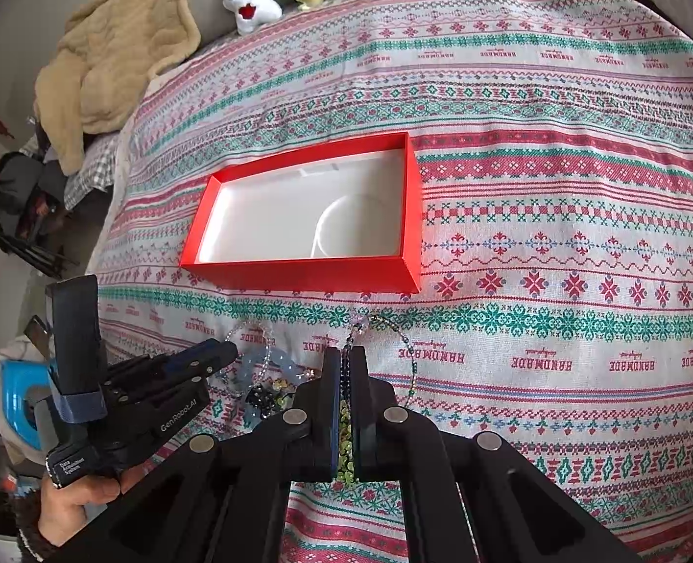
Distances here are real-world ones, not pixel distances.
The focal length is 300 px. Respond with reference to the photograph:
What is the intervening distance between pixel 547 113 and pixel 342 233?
0.212m

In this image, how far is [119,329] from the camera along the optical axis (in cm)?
32.3

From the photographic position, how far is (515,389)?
0.151m

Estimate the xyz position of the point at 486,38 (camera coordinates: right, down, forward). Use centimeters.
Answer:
(15.7, -27.2, 22.7)

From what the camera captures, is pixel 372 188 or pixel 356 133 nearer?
pixel 372 188

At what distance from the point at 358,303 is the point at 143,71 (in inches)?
36.87

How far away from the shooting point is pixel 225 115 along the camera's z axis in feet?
1.223

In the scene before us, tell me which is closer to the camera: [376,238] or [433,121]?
[376,238]

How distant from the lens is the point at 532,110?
197 mm

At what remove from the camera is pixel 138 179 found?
0.428 metres

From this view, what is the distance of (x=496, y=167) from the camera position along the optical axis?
0.201 metres

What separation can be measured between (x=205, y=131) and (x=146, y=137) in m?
0.290

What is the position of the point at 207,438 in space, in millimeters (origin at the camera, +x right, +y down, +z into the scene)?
(-37, 42, 66)

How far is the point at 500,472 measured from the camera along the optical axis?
0.174ft

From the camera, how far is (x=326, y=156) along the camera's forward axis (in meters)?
0.213

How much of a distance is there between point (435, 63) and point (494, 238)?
0.213m

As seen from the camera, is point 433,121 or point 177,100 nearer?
point 433,121

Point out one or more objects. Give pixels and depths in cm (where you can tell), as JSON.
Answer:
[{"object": "beige blanket", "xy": [109, 57]}, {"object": "red box", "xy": [305, 213], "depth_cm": 21.5}, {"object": "thin dark-beaded hoop", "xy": [406, 340]}, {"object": "patterned cloth", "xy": [574, 193], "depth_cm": 16.5}]
